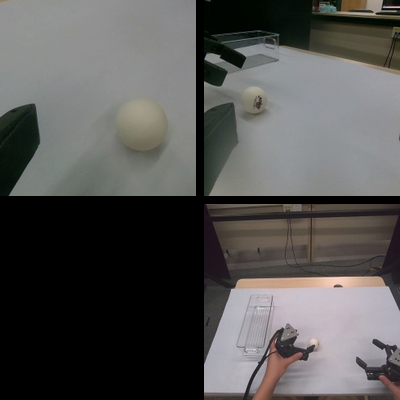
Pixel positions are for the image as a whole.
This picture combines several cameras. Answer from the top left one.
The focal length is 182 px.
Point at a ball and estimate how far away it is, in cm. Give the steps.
Location: (142, 124)
Opposite edges: (141, 98), (141, 150)
Size in pixels = 150 - 98 = 52 px
Actual size ≈ 3.7 cm
Distance = focal length * actual size / size in pixels = 182 * 3.7 / 52 = 12.9 cm
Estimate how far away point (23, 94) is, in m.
0.173
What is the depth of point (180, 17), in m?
0.324
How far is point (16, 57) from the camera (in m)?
0.209
